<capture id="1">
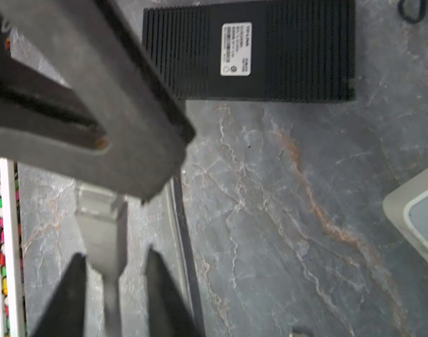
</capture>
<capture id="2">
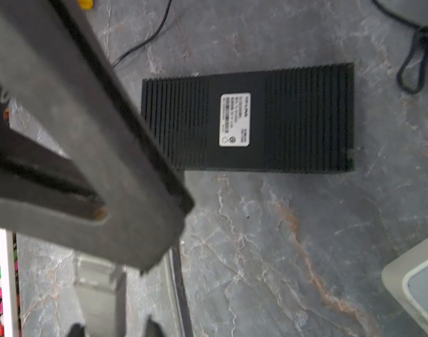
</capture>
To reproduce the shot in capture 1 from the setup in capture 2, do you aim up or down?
down
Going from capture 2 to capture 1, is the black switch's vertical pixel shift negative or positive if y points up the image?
positive
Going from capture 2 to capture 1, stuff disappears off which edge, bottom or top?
top
